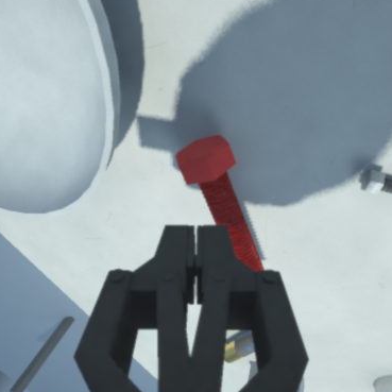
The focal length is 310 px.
Straight-line range from the fingertips to the bolt at (x=219, y=192): 3.5 cm.
From the hand's current position, the bowl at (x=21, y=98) is to the left.
Looking down the gripper's axis, the fingertips are behind the bowl by 8.2 cm.
